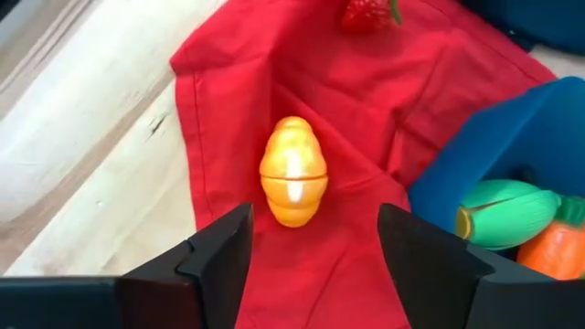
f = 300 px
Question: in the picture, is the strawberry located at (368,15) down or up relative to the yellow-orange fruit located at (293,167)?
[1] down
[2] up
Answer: [2]

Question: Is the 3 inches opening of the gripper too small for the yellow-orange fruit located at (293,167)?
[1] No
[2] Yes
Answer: [1]

